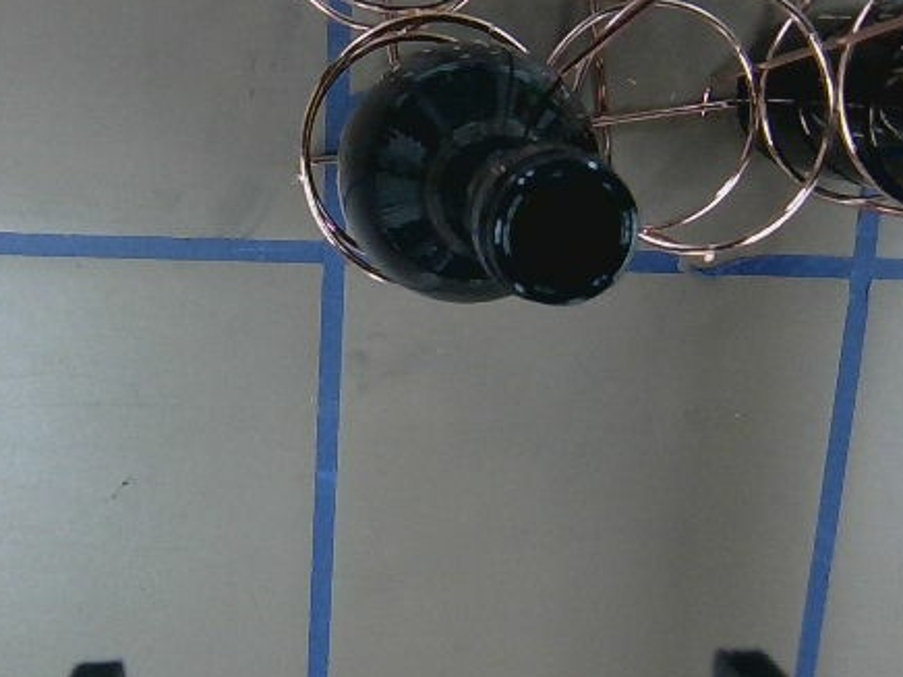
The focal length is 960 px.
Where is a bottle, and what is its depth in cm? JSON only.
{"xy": [477, 187], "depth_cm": 19.1}
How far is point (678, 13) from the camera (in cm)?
40.5
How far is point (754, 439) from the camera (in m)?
0.443
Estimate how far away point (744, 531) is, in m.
0.452
